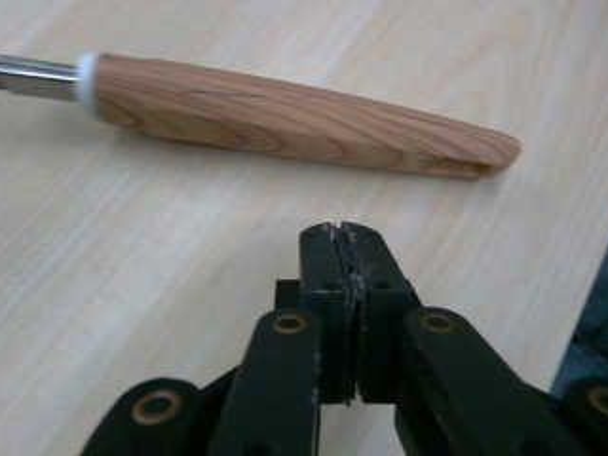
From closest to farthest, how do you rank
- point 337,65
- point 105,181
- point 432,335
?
point 432,335 → point 105,181 → point 337,65

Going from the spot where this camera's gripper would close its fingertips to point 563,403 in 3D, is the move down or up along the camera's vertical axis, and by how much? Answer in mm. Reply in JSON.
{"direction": "down", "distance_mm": 18}

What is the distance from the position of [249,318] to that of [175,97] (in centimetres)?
8.7

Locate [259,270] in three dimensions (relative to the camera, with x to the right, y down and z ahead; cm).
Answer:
(-1.8, 1.7, 16.7)

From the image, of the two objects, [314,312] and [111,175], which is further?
[111,175]

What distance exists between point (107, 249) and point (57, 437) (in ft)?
0.22

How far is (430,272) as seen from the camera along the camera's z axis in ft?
0.58

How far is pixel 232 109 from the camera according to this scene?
154 mm

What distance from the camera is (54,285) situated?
0.15 meters

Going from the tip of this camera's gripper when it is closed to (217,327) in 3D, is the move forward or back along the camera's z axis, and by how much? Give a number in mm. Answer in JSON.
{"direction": "forward", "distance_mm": 46}

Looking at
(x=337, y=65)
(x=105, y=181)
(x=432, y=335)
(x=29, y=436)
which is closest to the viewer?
(x=432, y=335)

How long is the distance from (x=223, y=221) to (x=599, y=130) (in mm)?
195

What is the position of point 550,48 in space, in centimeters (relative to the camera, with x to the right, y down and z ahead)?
(13.1, -9.6, 21.9)

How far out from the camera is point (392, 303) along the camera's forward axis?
0.255 ft

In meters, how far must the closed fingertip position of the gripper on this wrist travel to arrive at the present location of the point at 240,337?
0.07

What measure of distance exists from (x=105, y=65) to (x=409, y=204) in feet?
0.43

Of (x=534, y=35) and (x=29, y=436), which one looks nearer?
(x=29, y=436)

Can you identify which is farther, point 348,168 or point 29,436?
point 348,168

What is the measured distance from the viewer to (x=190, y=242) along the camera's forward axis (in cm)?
16.6

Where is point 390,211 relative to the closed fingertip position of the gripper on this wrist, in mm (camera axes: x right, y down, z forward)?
(28, -15, 68)

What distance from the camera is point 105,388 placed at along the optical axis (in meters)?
0.15

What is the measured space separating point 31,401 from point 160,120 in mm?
111

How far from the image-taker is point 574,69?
0.714ft

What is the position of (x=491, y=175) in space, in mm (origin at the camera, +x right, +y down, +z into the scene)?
(82, -23, 181)

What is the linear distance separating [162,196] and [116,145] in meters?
0.03

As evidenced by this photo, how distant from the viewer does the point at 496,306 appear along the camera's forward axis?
0.18m

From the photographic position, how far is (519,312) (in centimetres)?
17.7
